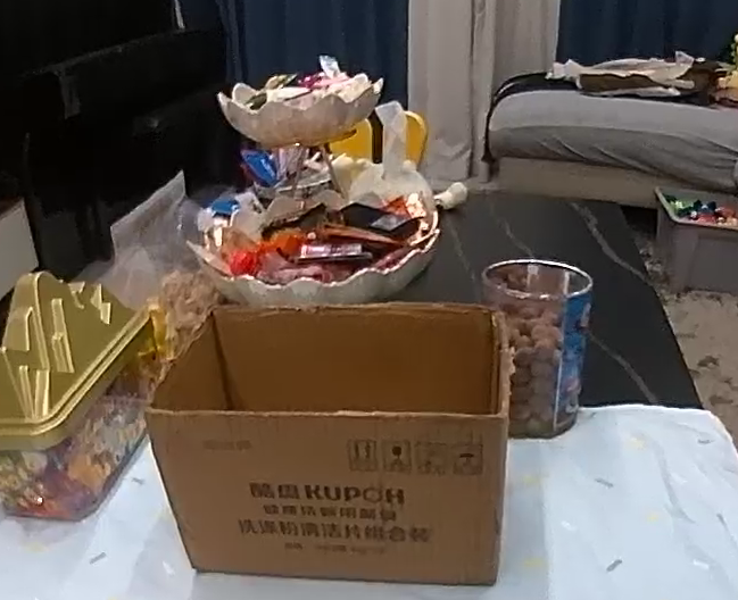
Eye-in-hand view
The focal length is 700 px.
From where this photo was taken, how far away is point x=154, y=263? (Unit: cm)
approximately 81.3cm

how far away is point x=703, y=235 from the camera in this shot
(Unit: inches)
approximately 68.0in

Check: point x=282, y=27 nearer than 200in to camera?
yes

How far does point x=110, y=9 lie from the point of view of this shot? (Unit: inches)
approximately 94.0in

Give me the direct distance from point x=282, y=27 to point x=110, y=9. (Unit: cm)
approximately 69.3cm

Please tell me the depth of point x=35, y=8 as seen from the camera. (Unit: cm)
approximately 195.0cm

